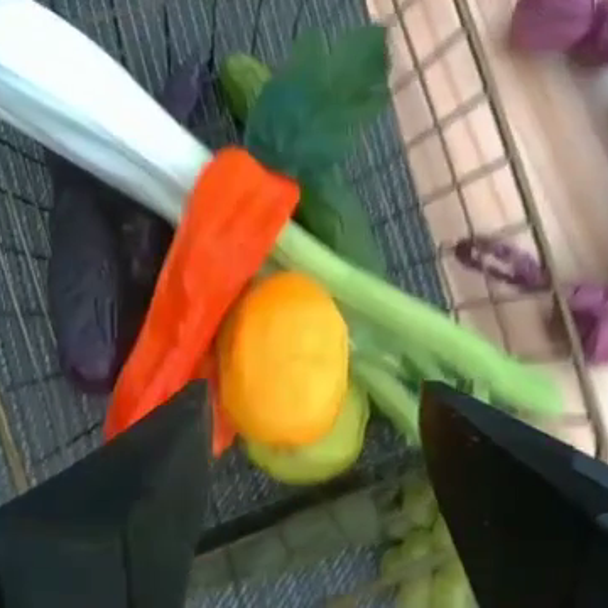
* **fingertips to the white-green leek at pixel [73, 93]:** 173 mm
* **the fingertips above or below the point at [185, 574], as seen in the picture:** above
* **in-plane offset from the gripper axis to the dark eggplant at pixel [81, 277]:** 98 mm to the left, then 22 mm down
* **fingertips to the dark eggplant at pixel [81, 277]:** 180 mm
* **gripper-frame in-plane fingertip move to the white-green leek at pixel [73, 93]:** 88 mm to the left, then 59 mm up
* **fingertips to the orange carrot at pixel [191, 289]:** 118 mm
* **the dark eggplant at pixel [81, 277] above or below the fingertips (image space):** above
